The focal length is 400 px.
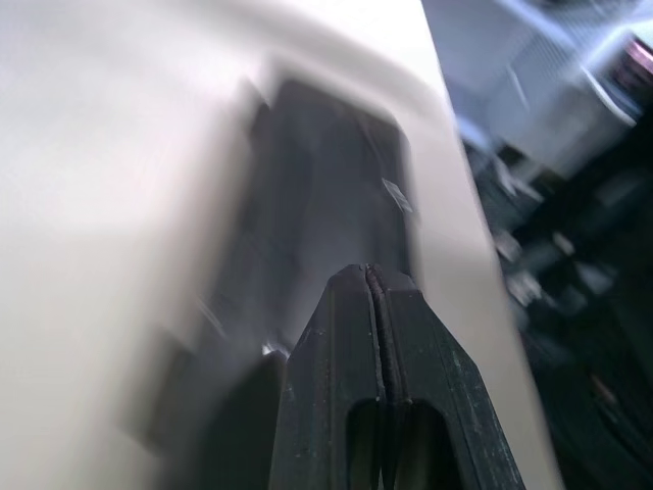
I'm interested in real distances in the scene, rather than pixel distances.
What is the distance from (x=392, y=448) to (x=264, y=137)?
0.18 meters

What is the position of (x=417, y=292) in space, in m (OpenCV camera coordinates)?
(0.018, 0.009, 0.078)

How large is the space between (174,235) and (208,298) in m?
0.03

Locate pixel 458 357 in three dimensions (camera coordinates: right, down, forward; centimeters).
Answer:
(2.2, 1.8, 6.6)

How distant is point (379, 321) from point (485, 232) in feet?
0.71

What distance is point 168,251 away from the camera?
0.481 ft

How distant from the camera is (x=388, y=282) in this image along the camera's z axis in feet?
0.26

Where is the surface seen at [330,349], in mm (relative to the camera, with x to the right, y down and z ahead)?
(1, 17, 65)

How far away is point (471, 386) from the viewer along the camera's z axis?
0.06 metres

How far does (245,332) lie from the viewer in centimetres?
13.3

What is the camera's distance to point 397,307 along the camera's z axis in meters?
0.07

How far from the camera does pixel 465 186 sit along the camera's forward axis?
0.29 meters

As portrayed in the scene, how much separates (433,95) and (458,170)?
10.5 centimetres

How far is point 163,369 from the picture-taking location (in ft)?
0.39

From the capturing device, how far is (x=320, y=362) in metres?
0.06

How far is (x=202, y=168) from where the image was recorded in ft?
0.59
